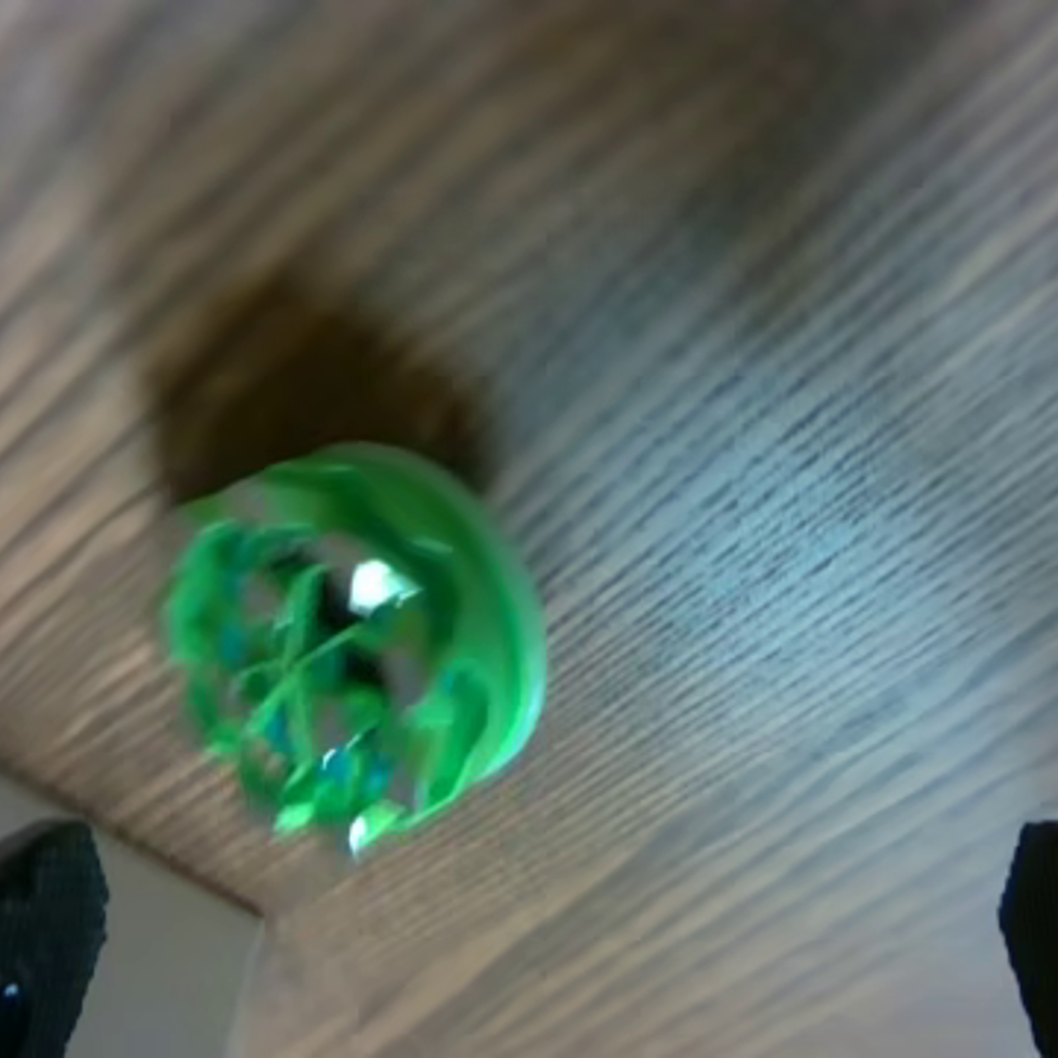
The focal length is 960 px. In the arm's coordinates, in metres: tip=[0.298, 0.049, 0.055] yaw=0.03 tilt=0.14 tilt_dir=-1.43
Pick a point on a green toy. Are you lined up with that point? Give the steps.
Green toy: at (354, 606)
Spot straight below the gripper: (535, 664)
Error right in the image ≈ -0.022 m
Error up in the image ≈ 0.011 m
Image right, in the arm's axes = (cos(yaw), sin(yaw)) = (cos(0.03), sin(0.03)) = (1.000, 0.030)
Image up, in the arm's axes = (-sin(yaw), cos(yaw)) = (-0.030, 1.000)
Move = error right × image right + error up × image up = -0.022 × (1.000, 0.030) + 0.011 × (-0.030, 1.000) = (-0.022, 0.010) m
Goal = tip + move = (0.298, 0.049) + (-0.022, 0.010) = (0.276, 0.059) m
Distance to move = √((-0.022)² + 0.010²) = 0.024 m
Lined up (within 0.02 m)? 0.024 ≥ 0.02, so no
